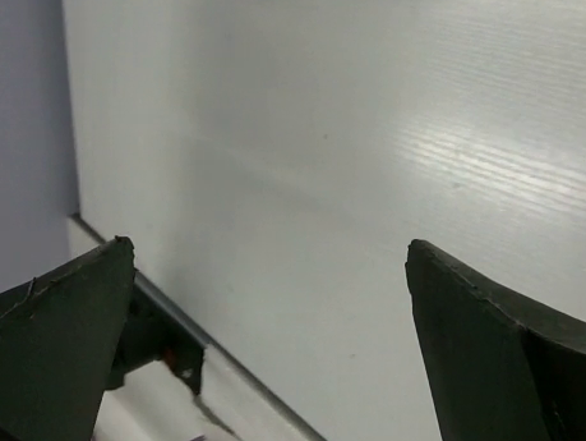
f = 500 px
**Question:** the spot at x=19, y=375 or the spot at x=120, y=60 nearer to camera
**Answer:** The nearer to the camera, of the spot at x=19, y=375 and the spot at x=120, y=60, is the spot at x=19, y=375.

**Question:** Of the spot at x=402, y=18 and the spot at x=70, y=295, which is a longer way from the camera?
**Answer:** For the spot at x=402, y=18 versus the spot at x=70, y=295, the deeper object is the spot at x=402, y=18.

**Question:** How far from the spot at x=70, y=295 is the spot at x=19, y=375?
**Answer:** Going straight from the spot at x=19, y=375 to the spot at x=70, y=295 covers 0.9 inches.

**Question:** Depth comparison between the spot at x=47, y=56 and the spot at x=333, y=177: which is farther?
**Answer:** Of the spot at x=47, y=56 and the spot at x=333, y=177, the one with the larger depth is the spot at x=47, y=56.

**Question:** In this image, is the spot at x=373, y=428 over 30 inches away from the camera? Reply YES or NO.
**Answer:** NO

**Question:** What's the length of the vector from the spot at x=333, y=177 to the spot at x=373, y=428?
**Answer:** Measured in 3D, the distance from the spot at x=333, y=177 to the spot at x=373, y=428 is 8.3 inches.

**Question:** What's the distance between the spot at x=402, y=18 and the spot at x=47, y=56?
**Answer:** Going straight from the spot at x=402, y=18 to the spot at x=47, y=56 covers 23.7 inches.

